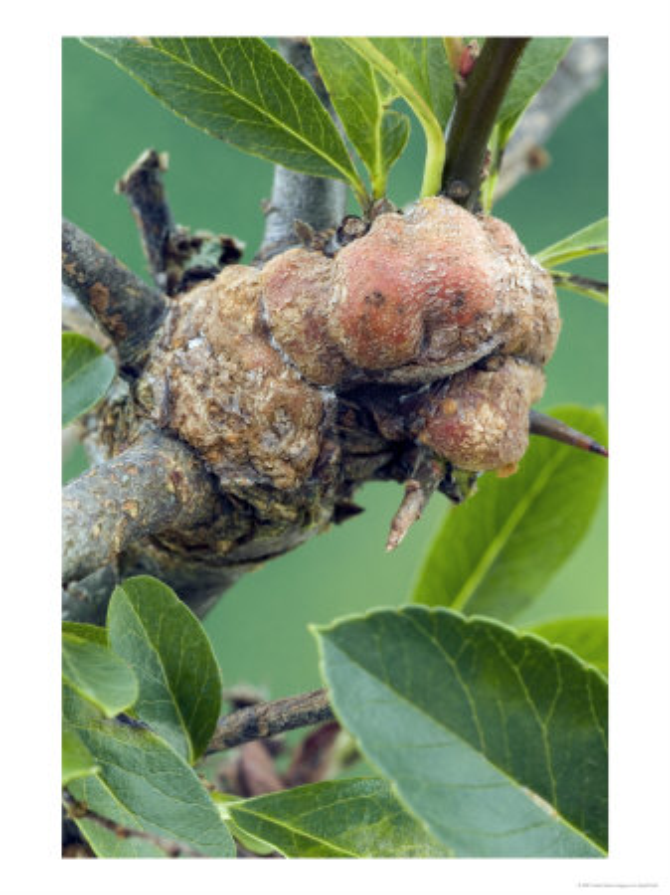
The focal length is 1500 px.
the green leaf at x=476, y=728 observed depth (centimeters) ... 17.5
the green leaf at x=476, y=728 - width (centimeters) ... 2.5
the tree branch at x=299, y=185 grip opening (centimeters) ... 1.1
